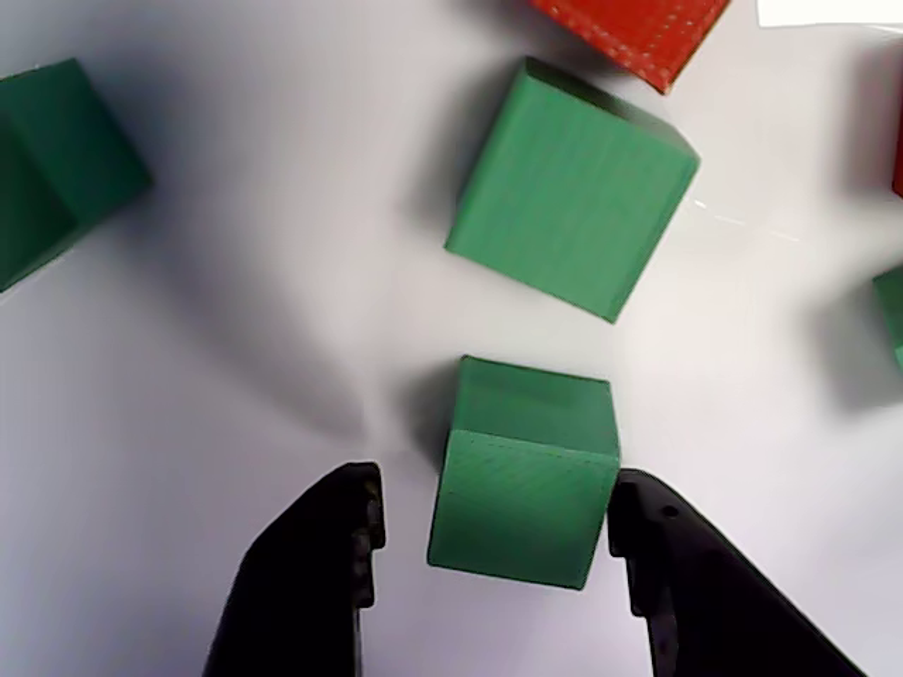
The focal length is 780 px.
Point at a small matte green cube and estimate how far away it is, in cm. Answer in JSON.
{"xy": [531, 468], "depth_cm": 9.3}
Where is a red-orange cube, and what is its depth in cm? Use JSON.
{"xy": [653, 35], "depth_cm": 7.3}
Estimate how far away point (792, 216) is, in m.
0.099
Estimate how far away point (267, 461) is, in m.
0.114
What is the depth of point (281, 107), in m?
0.093
